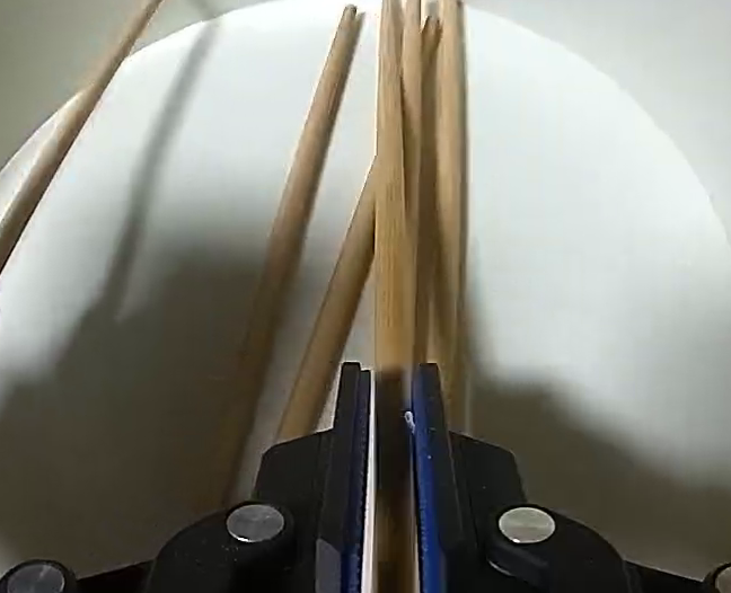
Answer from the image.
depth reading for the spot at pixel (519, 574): 3 inches
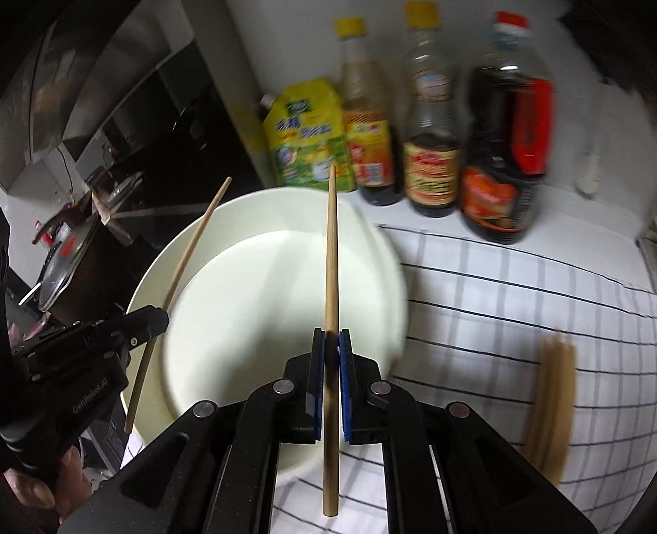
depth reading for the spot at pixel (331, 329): 5 inches
